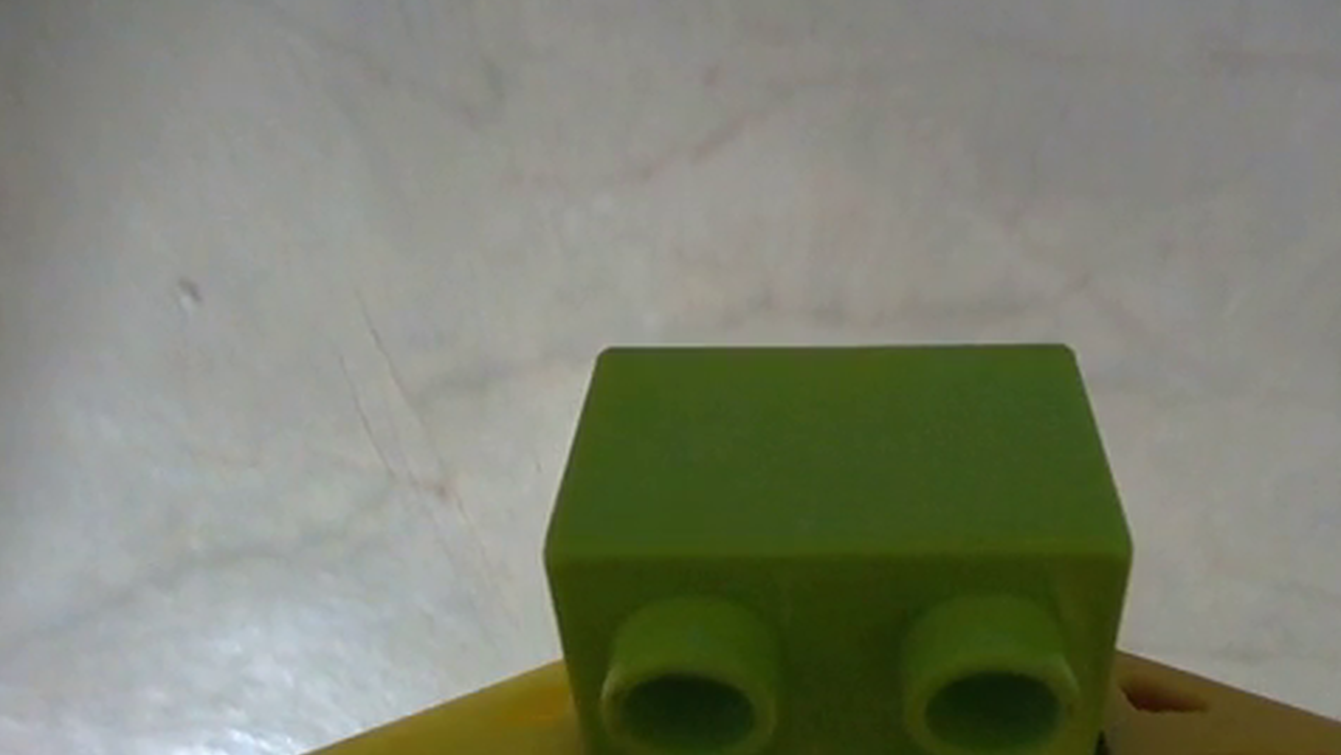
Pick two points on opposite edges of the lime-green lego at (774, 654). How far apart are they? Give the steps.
Physical span ≈ 3.1 cm
Endpoints: (567, 654), (1111, 654)
Apparent span = 1111 - 567 = 544 px
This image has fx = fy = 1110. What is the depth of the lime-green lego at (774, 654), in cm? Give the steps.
Depth = focal length · physical span / apparent span = 1110 · 3.1 / 544 = 6.3 cm
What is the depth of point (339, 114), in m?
0.174
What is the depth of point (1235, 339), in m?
0.170
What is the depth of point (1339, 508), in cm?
17.7
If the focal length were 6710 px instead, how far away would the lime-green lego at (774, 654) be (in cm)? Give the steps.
Depth = focal length · physical span / apparent span = 6710 · 3.1 / 544 = 38.2 cm
